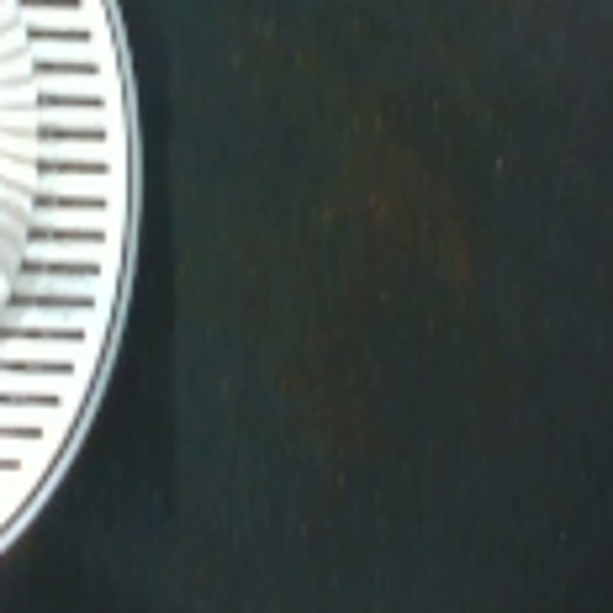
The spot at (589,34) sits 0.362 metres from the camera.
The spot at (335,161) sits 0.360 metres from the camera.
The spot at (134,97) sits 0.334 metres from the camera.
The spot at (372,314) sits 0.361 metres from the camera.
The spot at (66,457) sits 0.333 metres from the camera.
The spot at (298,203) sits 0.360 metres from the camera.
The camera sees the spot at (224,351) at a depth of 0.359 metres.
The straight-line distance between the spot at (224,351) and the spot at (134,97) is 0.055 metres.
